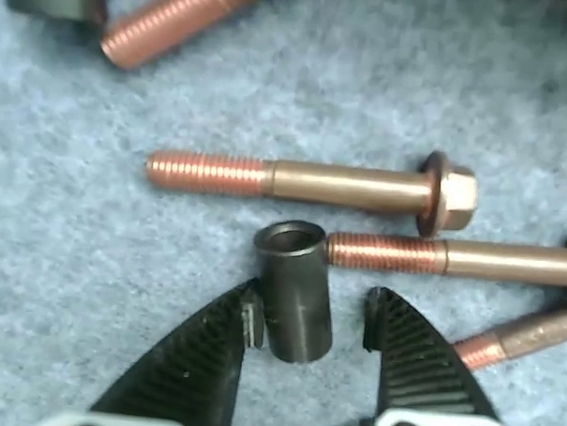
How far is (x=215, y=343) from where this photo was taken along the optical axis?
9.7 cm

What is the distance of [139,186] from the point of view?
10.7cm

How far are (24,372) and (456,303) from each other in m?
0.13

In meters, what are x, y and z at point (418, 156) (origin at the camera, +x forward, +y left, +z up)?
(0.101, -0.033, 0.014)

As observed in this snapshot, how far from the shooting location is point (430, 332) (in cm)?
9.9

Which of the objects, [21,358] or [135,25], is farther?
[21,358]

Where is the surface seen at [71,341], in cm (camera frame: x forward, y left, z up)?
(12.8, 6.3, -3.8)

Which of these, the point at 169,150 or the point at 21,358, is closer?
the point at 169,150

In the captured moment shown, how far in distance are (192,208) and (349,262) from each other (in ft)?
0.14

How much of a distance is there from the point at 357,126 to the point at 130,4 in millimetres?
55

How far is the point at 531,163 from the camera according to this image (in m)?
0.10

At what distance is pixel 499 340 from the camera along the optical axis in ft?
0.38

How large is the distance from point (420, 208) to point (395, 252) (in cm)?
1.6

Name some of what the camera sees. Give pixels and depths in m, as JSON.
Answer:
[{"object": "black sleeve", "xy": [294, 301], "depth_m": 0.099}]

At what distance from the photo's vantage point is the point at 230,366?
94 millimetres

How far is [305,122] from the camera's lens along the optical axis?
0.324 ft

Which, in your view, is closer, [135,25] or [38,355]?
[135,25]

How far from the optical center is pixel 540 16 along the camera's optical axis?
3.46 inches
